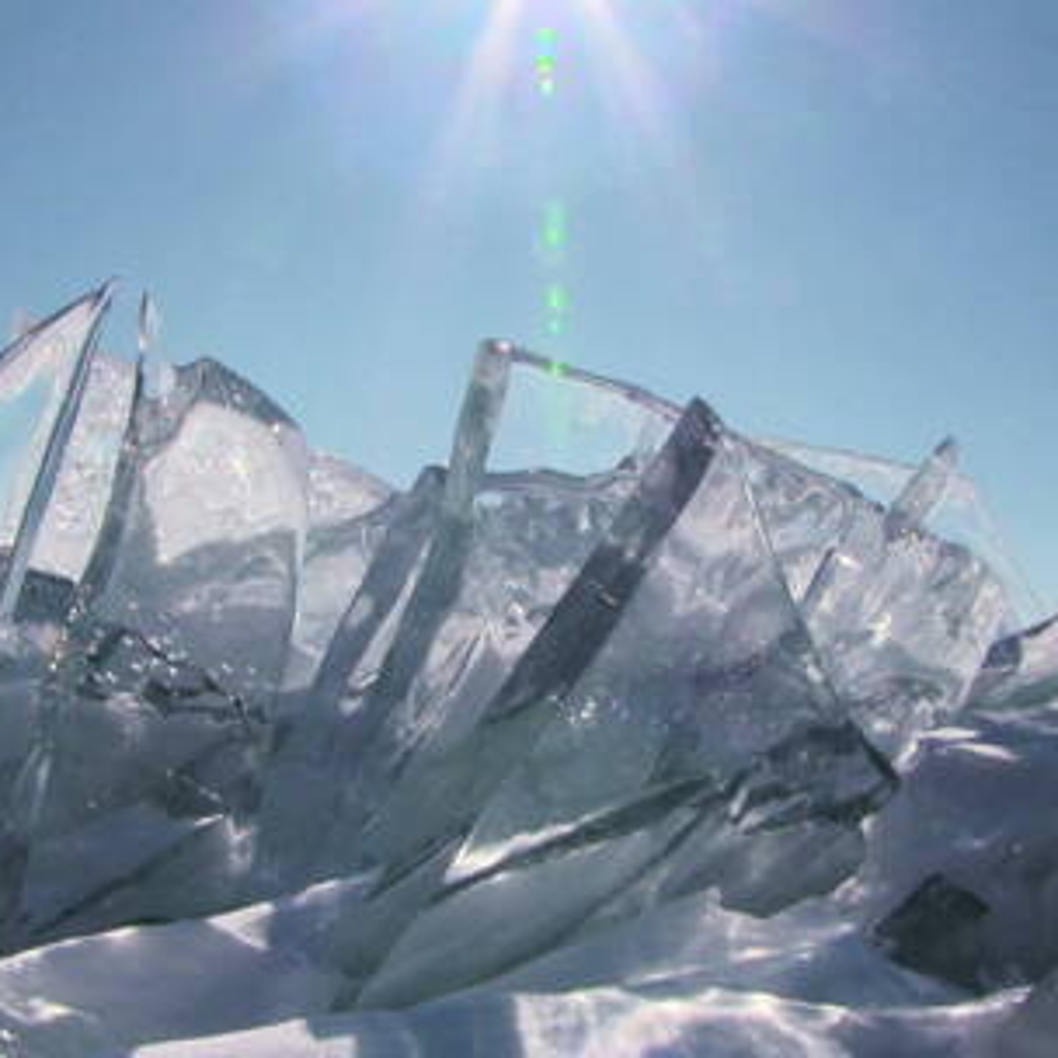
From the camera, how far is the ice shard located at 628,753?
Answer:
2.00 metres
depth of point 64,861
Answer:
2.17 metres
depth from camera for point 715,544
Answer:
2.09 metres
